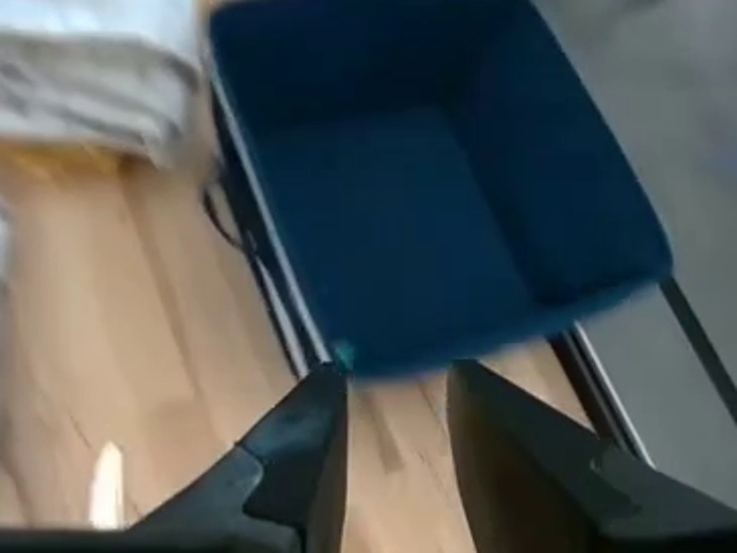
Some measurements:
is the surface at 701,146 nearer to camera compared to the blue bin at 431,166 nope
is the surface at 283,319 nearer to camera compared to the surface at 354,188 yep
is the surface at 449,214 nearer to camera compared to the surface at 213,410 nope
